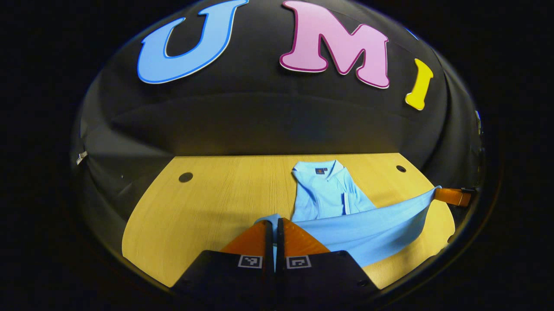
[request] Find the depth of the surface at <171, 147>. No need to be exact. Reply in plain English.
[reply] The depth of the surface at <171, 147> is 42 cm.
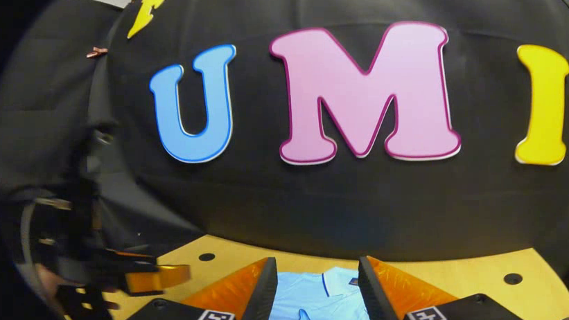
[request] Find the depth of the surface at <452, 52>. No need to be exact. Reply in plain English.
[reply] The depth of the surface at <452, 52> is 28 cm.
